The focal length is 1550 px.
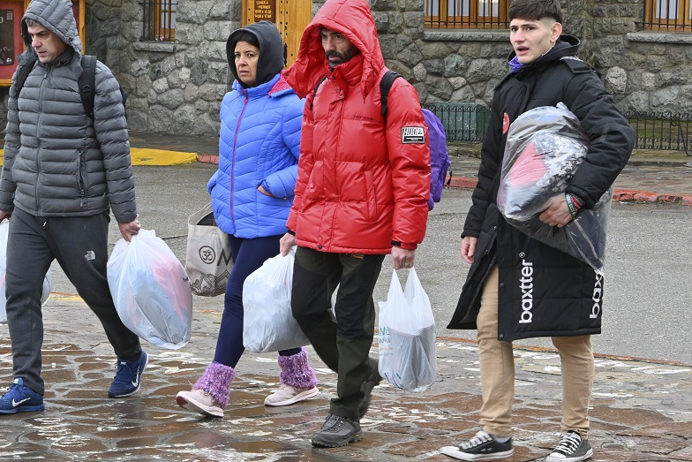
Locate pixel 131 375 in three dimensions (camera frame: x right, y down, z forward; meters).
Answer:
(-1.03, 0.70, 7.48)

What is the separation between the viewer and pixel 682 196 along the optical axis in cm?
1563

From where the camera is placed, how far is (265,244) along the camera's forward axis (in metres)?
7.06

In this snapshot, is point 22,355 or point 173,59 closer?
point 22,355

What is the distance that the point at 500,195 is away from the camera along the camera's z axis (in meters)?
5.95

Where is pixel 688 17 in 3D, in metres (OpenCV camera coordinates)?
(4.77, -2.98, 21.53)

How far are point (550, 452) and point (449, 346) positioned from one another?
2.59m

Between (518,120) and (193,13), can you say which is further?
(193,13)

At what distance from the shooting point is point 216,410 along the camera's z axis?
6935mm

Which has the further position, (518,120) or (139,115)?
(139,115)

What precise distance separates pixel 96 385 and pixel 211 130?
14.5 meters

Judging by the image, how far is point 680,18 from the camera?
21.6 metres

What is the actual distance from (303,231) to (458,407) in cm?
128

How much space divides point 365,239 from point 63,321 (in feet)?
12.5

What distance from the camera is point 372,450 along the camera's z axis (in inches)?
252

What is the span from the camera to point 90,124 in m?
7.13

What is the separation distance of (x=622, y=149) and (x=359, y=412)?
161cm

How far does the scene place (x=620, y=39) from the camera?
864 inches

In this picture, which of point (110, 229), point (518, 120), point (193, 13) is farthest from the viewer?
point (193, 13)

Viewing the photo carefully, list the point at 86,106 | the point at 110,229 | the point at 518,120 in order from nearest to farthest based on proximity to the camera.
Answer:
the point at 518,120 < the point at 86,106 < the point at 110,229

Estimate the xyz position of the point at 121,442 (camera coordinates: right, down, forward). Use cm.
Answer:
(-95, 89, 655)

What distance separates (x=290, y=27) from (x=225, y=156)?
13999 mm

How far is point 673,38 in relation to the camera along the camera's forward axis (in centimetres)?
2125
